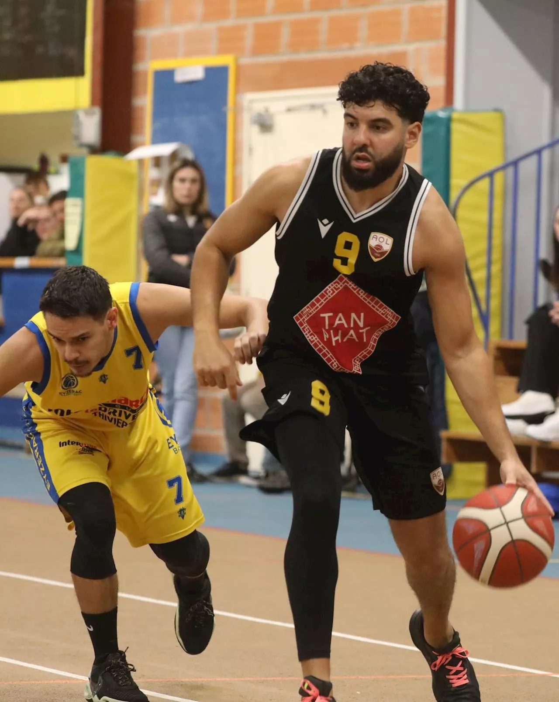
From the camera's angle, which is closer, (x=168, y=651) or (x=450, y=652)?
(x=450, y=652)

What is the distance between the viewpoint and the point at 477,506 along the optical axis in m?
5.96

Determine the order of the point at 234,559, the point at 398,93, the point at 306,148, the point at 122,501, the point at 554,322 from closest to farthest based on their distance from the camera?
the point at 398,93, the point at 122,501, the point at 234,559, the point at 554,322, the point at 306,148

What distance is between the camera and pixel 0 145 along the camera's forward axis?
2331 centimetres

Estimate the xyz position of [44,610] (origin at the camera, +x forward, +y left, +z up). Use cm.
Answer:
(900, 97, -107)

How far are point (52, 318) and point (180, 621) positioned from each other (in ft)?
5.16

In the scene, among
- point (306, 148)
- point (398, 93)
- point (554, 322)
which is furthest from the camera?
point (306, 148)

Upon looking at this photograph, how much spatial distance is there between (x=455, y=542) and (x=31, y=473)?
11198 millimetres

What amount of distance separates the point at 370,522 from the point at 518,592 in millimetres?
3335

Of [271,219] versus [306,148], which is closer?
[271,219]

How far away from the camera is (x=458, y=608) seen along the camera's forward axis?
30.7 ft

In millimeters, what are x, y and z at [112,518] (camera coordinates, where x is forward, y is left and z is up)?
(6636, 508, -512)

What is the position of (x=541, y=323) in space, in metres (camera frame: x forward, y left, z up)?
(13.58, -1.63, 0.17)

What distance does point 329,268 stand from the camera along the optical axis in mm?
5993

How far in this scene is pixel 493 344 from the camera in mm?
14680

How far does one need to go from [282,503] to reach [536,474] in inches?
66.2

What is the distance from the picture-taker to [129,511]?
720 cm

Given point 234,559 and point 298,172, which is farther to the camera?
point 234,559

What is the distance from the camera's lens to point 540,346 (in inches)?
533

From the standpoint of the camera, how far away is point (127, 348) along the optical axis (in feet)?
22.7

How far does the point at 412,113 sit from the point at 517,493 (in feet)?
3.53

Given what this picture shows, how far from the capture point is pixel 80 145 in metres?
19.1

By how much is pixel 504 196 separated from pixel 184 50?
4.17m
